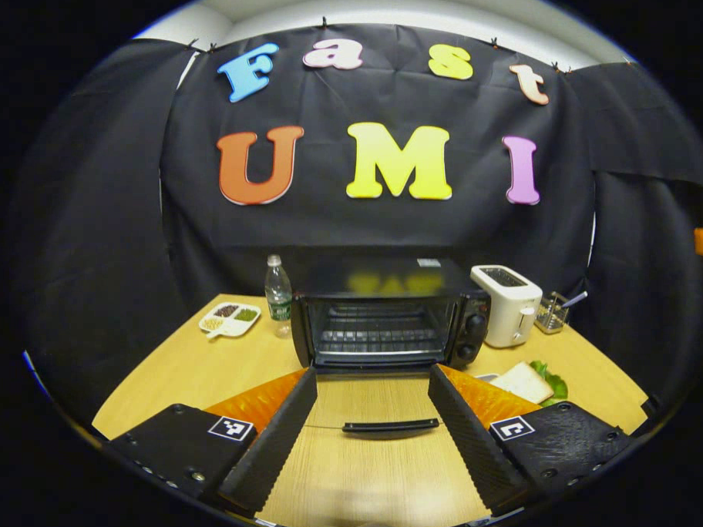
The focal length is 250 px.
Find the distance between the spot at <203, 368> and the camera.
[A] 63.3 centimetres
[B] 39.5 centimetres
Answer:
[B]
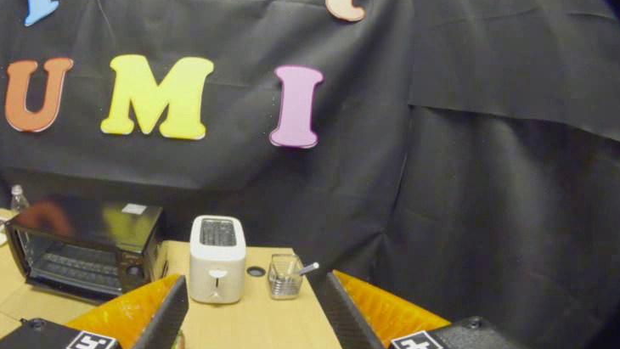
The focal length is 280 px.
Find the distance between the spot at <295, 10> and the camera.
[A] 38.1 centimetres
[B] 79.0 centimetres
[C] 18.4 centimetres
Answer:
[B]
